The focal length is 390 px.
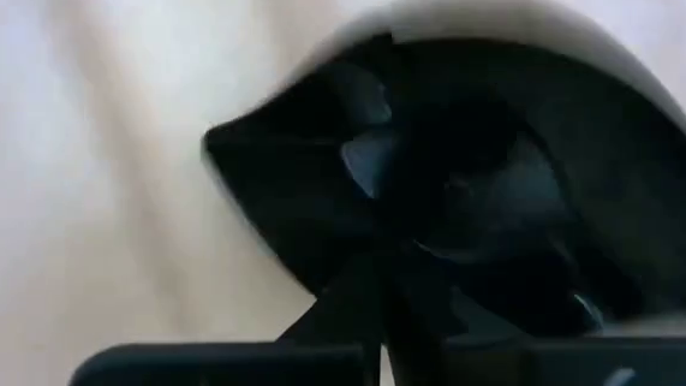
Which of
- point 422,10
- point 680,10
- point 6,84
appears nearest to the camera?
point 6,84

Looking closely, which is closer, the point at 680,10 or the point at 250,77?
the point at 250,77

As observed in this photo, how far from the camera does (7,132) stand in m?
0.09

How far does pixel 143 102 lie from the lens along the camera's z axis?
9.7cm

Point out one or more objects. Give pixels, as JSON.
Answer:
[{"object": "small glossy black plate", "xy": [550, 136]}]

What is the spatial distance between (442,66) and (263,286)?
0.08 m

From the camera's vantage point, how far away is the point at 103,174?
0.315ft

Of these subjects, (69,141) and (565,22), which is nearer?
(69,141)

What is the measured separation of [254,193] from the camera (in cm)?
10.3

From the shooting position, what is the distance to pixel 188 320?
0.335 ft

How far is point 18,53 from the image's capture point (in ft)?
0.30

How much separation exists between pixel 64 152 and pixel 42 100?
0.01m

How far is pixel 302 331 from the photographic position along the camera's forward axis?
6.1cm

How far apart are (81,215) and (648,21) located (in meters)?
0.18

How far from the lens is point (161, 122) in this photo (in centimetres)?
9.8

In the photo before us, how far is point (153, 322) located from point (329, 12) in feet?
0.31

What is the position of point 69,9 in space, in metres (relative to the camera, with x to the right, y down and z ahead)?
(-0.067, -0.045, 0.092)

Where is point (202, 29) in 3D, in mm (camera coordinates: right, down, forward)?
(-36, -42, 99)
